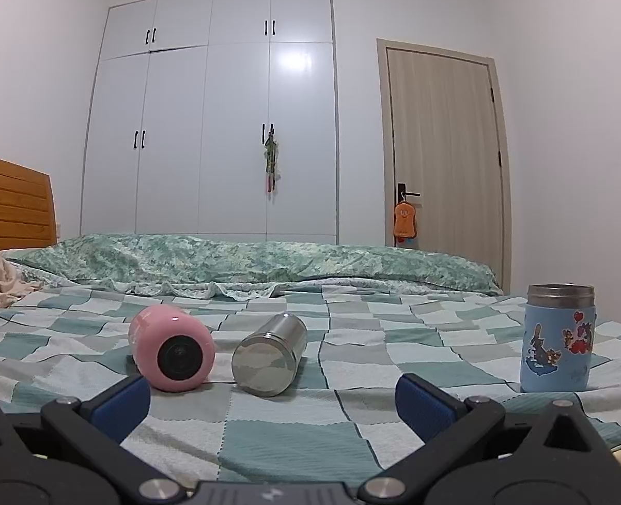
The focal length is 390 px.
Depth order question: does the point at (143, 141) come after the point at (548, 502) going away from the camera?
yes
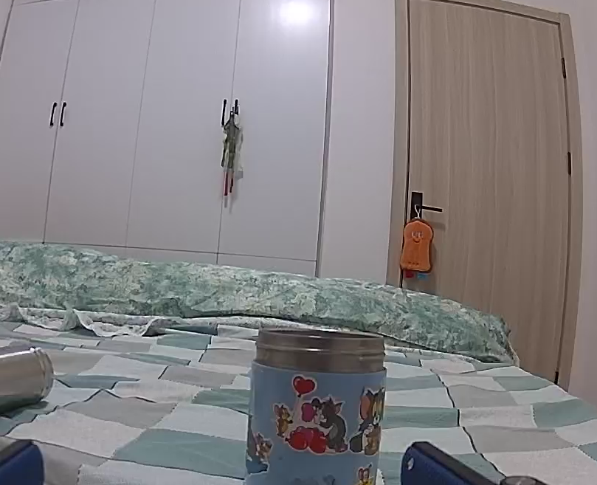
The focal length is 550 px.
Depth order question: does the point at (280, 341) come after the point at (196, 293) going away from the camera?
no
